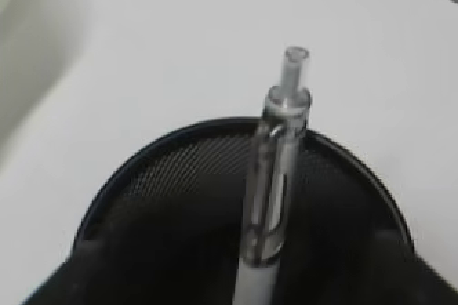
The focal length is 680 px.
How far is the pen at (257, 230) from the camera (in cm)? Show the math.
Actual size ~ 1.0 cm
Edges: (241, 227), (284, 236)
Size in pixels = sqrt((284 - 241)**2 + (236 - 227)**2) = 44 px
Distance = focal length * actual size / size in pixels = 680 * 1.0 / 44 = 15.5 cm
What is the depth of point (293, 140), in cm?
14.7
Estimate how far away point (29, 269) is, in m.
0.26
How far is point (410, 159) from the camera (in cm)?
27.9
